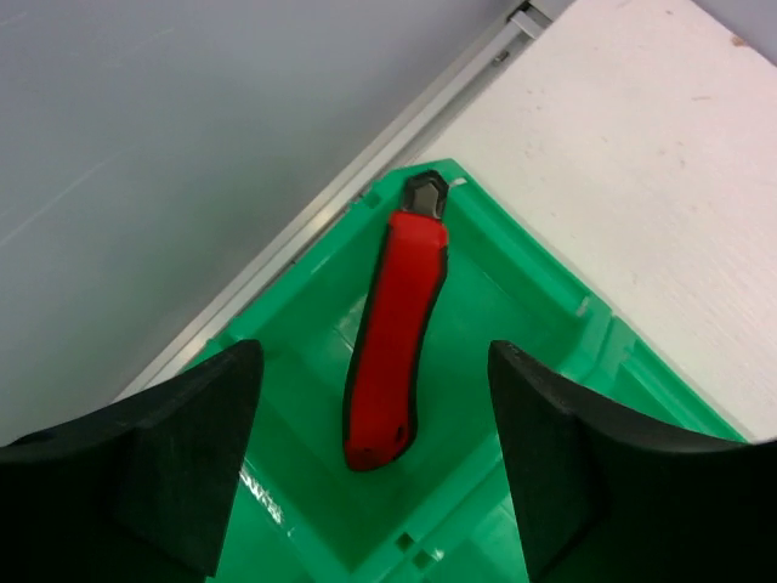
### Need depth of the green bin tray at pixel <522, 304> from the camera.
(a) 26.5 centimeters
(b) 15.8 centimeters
a

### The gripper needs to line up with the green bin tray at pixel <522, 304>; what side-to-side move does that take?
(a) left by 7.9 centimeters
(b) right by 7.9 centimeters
b

